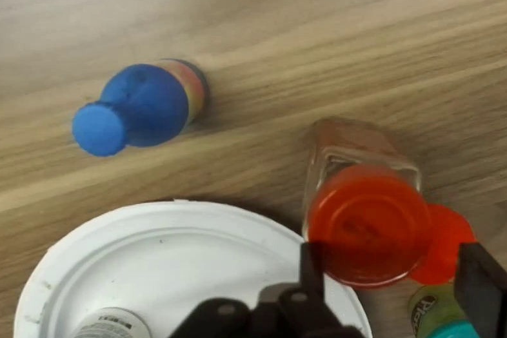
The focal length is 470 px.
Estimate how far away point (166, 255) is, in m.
0.28
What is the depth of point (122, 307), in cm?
29.6
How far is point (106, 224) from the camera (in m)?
0.26
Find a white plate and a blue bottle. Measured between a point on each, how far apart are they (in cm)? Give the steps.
White plate: pixel (162, 255), depth ≈ 28.3 cm
Blue bottle: pixel (156, 94), depth ≈ 17.8 cm
Difference in the image plane ≈ 7.8 cm
Depth difference = 28.3 - 17.8 = 10.5 cm
Straight-line distance = sqrt(difference in the image plane^2 + depth difference^2) = sqrt(7.8^2 + 10.5^2) = 13.1 cm
